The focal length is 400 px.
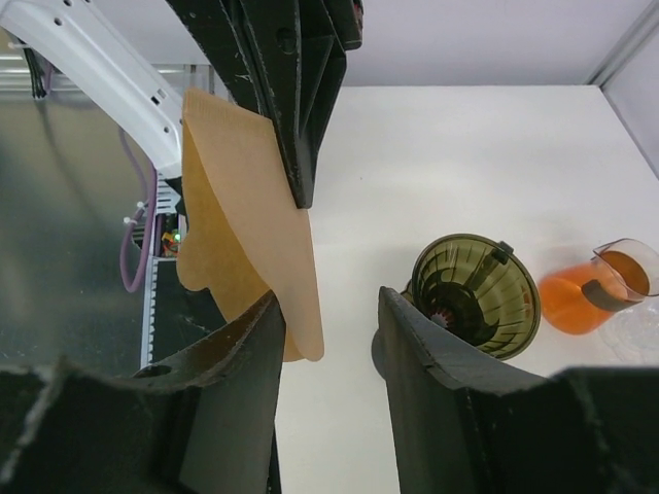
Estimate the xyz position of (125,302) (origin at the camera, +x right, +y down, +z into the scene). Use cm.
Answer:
(-24.9, 6.3, 47.6)

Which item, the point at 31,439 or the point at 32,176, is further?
the point at 32,176

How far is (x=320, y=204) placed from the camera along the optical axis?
0.581 m

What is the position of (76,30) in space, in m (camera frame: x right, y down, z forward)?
(-0.205, -0.175, 0.317)

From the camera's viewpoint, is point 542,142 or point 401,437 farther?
point 542,142

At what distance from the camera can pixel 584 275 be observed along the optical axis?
0.481 meters

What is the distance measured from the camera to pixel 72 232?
508mm

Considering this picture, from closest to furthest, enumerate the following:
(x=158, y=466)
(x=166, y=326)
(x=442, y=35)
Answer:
(x=158, y=466), (x=166, y=326), (x=442, y=35)

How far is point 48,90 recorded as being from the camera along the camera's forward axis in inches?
23.81

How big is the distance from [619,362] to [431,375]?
0.594 meters

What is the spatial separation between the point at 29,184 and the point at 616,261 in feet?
2.499

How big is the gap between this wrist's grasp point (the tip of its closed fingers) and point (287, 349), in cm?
3.6

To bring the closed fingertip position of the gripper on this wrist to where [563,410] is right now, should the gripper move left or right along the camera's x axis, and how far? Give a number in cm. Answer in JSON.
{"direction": "right", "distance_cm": 2.2}

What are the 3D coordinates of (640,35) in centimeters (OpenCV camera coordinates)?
(55.6, -38.8, 72.4)

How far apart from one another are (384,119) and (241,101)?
1.792 ft

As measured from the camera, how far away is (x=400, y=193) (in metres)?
0.607

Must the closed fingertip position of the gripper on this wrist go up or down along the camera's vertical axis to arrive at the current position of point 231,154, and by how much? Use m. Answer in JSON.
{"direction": "up", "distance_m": 0.048}

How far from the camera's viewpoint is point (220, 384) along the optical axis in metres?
0.069

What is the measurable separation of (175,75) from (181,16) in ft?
1.932

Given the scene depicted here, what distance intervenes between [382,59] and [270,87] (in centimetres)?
63.3

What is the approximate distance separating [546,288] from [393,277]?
0.212 m

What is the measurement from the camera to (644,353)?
0.536 metres

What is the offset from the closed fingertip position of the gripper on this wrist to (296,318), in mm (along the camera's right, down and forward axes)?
(-15, 12, 22)

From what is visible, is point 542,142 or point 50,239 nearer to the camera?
point 50,239

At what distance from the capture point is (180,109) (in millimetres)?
383

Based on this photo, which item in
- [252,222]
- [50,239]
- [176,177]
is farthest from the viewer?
[50,239]

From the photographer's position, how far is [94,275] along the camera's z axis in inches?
19.13
